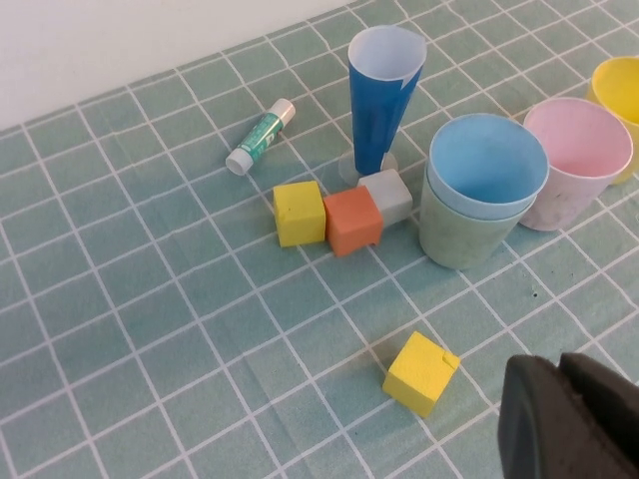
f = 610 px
To shift a digital zoom from framing the white block at (389, 192) to framing the light blue cup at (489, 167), which horizontal direction must the view pan in the image, left or right? Right
Of the two ends of the x-interval covering the white block at (389, 192) and the light blue cup, which, right or left, is set by the white block at (389, 192)? Left
A hand reaching in from which edge of the photo is more likely to knock the yellow cube at (420, 373), right or left? Right
